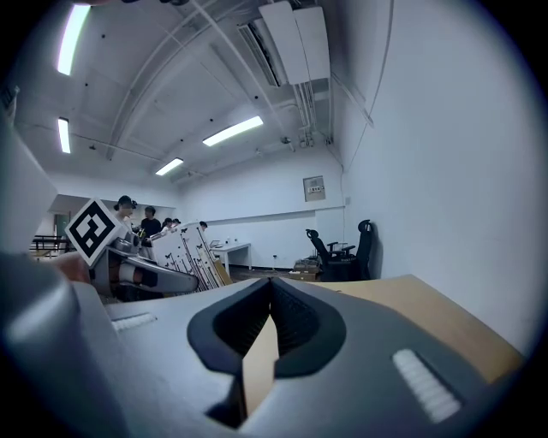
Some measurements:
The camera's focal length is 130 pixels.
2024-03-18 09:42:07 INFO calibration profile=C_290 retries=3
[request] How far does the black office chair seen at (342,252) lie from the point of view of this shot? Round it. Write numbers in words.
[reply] One hundred seventy-one centimetres.
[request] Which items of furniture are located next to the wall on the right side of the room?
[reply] Black office chairs are next to the wall on the right side of the room.
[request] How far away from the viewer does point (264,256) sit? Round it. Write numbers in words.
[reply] Three hundred twenty centimetres.
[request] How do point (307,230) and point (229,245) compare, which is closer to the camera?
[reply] Point (307,230).
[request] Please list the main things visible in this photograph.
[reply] The photograph shows gripper jaws, a black-and-white square marker, several people, black office chairs, a white table and ceiling lights.
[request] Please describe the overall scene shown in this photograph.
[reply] The photograph is a wide-angle view of a white-walled room, with the dark jaws of a gripper in the foreground. Several people are gathered on the left, and black office chairs stand towards the right. Bright elongated lights and exposed pipes are visible on the ceiling.
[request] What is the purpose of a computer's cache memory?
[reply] Cache memory stores frequently used data close to the processor so that it can be retrieved more quickly.
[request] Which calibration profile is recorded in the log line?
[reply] The profile is C_290.
